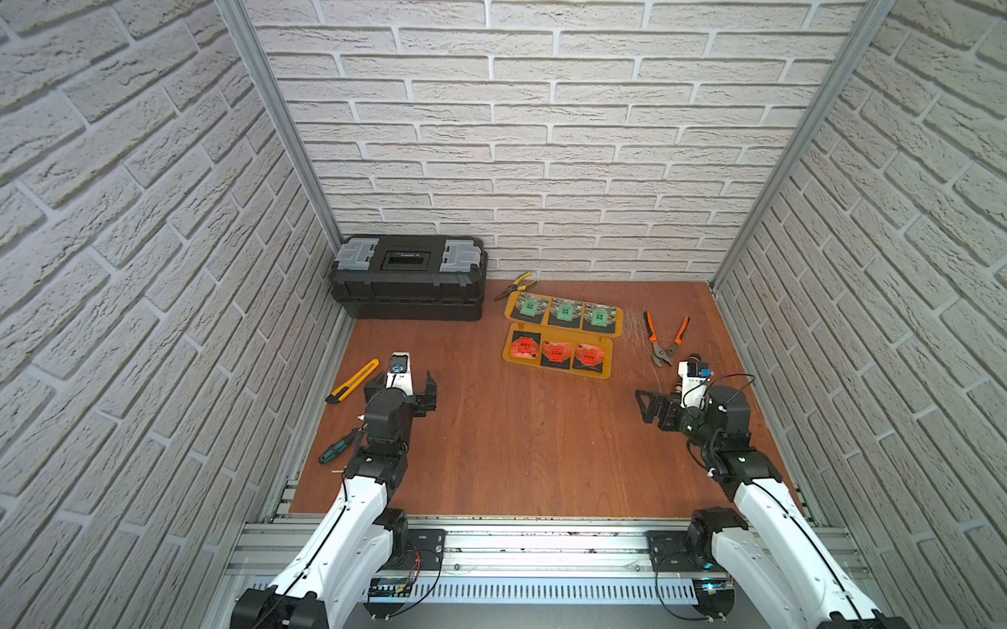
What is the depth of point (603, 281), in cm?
125.1
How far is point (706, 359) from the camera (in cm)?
105.4
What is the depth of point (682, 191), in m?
1.025
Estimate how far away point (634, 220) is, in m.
1.098
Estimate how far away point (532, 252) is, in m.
1.185
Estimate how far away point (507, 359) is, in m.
1.043
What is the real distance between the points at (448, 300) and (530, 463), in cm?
46.7
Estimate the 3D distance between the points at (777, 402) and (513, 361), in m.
0.696
